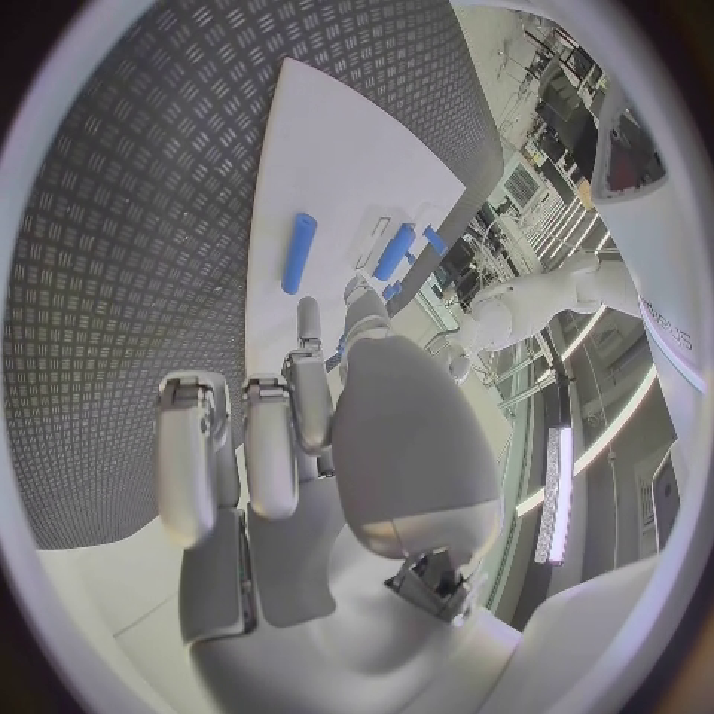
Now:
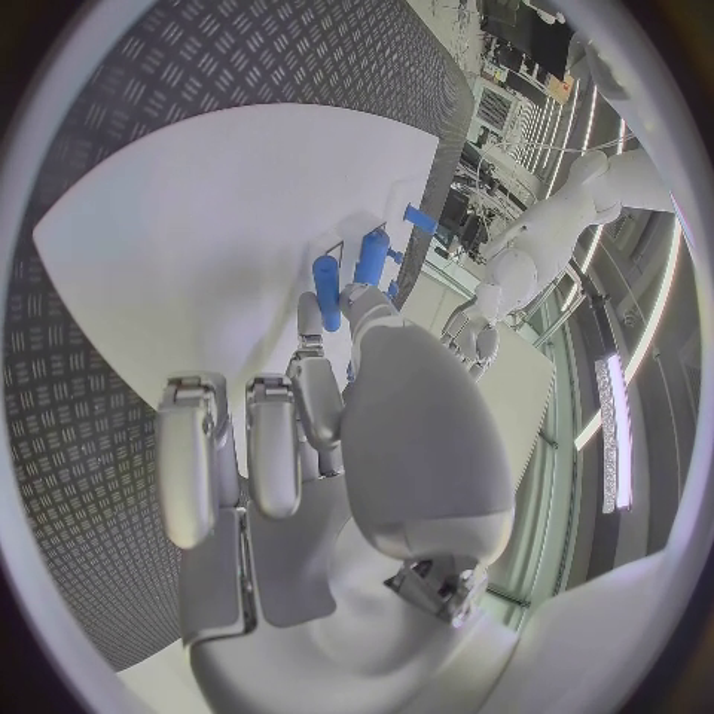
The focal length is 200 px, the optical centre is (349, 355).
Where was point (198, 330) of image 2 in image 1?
[300, 207]
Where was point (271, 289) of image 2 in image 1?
[341, 218]
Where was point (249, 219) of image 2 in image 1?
[355, 166]
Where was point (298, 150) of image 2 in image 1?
[390, 148]
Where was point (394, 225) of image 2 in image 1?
[417, 232]
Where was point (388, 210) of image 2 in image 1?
[417, 218]
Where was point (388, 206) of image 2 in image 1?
[418, 215]
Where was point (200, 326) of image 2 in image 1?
[303, 205]
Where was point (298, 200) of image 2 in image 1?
[378, 175]
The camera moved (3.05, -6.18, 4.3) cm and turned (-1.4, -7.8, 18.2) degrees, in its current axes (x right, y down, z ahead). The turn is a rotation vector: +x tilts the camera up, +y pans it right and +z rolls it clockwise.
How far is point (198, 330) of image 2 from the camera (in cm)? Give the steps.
Same point in image 1: (300, 207)
Lens distortion: too large to triangulate
Depth: about 7.8 cm
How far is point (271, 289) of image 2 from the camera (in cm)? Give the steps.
Same point in image 1: (341, 218)
Lens distortion: too large to triangulate
Depth: about 11.0 cm
